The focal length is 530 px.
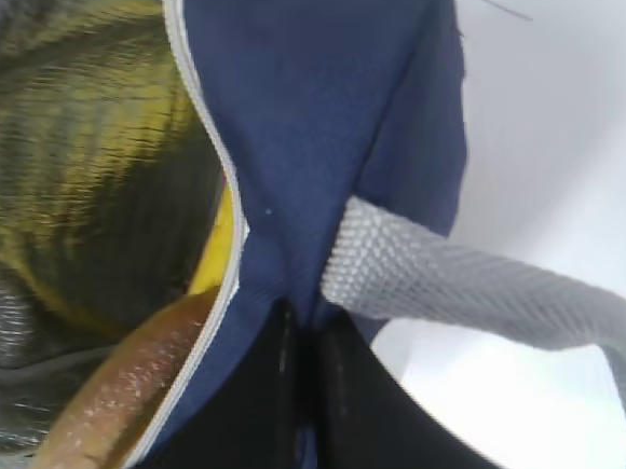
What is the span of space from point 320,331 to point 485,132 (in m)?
0.28

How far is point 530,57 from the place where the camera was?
33.6 cm

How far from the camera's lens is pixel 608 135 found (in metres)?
0.31

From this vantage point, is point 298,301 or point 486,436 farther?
point 486,436

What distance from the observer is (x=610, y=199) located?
31.0cm

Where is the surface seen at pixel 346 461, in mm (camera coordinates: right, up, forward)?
(4, -27, 63)

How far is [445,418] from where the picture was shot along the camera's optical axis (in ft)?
1.11

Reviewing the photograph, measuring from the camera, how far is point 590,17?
0.32 metres

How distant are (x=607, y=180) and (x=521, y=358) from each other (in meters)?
0.12

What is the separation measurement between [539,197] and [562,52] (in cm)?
9.2

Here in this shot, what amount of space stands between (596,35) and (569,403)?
0.722 ft

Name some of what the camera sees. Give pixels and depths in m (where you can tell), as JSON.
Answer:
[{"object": "fabric", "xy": [303, 319], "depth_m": 0.107}, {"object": "banana", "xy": [214, 254]}, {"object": "bread", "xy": [105, 416]}]

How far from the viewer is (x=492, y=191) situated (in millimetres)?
338

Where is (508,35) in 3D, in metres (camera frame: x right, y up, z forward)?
(0.127, 0.129, 0.343)

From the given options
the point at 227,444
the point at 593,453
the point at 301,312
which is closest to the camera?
the point at 227,444

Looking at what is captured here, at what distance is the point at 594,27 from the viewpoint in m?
0.32

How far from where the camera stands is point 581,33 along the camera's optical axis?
0.33m
